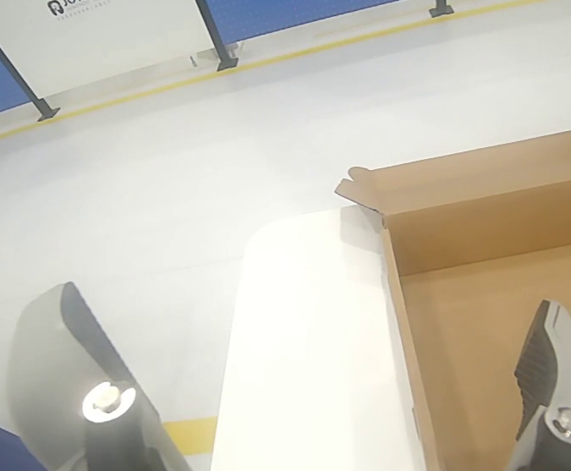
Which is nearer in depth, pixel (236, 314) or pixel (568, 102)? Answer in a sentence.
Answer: Pixel (236, 314) is closer to the camera.
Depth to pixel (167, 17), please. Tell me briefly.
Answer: Depth: 2972 mm.
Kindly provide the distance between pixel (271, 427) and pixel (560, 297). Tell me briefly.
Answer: Best guess: 276 mm.
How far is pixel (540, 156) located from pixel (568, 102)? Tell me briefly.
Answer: Just about 1643 mm.
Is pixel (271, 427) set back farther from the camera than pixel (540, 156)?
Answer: No.
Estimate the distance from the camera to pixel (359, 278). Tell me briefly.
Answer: Roughly 419 mm from the viewpoint.
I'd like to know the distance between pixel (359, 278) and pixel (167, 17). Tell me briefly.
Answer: About 3081 mm apart.
